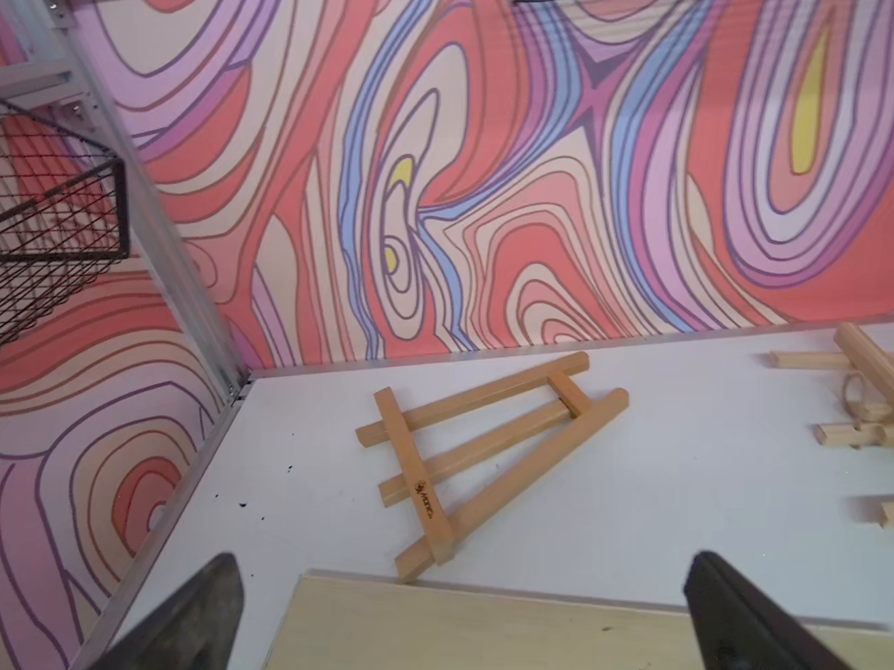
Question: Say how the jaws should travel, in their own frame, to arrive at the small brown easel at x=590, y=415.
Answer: Right: 13.0 cm, down: 20.1 cm, forward: 31.3 cm

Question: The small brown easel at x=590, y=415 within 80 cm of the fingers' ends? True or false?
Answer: True

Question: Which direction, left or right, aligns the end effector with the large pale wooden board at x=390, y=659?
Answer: Left

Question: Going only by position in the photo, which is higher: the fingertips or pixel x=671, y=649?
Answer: The fingertips

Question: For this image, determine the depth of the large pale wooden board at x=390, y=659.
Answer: 34.9 cm

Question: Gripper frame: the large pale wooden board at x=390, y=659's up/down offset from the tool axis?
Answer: Down: 28.5 cm

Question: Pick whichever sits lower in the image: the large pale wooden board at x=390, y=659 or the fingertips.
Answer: The large pale wooden board at x=390, y=659

